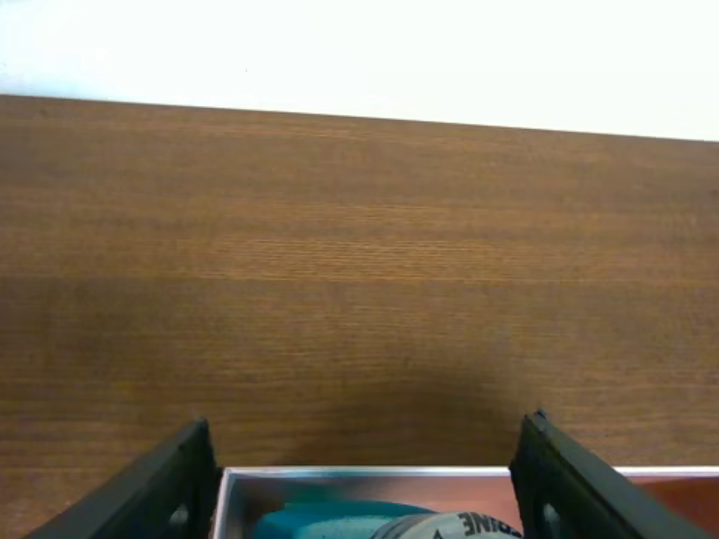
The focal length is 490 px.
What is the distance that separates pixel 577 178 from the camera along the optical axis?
379mm

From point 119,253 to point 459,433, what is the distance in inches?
8.81

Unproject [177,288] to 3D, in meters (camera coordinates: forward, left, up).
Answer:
(0.287, 0.106, -0.011)

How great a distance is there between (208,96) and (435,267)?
213 mm

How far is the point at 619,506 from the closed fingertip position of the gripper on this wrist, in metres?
0.048

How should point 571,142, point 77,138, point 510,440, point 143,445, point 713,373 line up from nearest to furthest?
point 143,445
point 510,440
point 713,373
point 77,138
point 571,142

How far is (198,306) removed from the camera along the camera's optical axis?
28.3cm

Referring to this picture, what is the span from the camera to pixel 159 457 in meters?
0.077

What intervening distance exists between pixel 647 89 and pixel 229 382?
375 millimetres

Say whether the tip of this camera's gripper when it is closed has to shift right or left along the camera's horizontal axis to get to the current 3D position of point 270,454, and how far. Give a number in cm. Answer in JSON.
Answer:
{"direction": "left", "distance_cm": 4.6}

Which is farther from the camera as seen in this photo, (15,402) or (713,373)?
(713,373)

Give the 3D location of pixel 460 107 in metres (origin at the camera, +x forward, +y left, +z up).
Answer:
(0.383, -0.081, 0.129)

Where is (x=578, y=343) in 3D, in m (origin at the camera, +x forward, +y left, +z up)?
(0.301, -0.138, -0.047)

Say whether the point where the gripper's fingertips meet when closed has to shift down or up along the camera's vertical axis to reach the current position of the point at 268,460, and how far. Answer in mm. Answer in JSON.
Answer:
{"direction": "down", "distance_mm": 61}

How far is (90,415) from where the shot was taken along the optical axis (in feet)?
0.800

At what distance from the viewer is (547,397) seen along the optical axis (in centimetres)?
27.9

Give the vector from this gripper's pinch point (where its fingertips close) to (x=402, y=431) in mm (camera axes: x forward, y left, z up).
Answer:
(162, -22, -52)

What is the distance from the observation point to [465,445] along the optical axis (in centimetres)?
25.7

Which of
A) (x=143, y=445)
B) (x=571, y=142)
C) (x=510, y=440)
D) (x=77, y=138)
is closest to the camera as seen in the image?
(x=143, y=445)

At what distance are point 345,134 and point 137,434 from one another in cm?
24.9

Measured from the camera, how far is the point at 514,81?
0.364 m

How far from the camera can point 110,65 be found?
34.0 centimetres

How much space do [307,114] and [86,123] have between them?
159 millimetres

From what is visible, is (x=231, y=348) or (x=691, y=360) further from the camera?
(x=691, y=360)

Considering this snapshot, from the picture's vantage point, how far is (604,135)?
0.412m

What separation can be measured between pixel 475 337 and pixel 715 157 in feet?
0.994

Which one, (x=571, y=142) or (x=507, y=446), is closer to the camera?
(x=507, y=446)
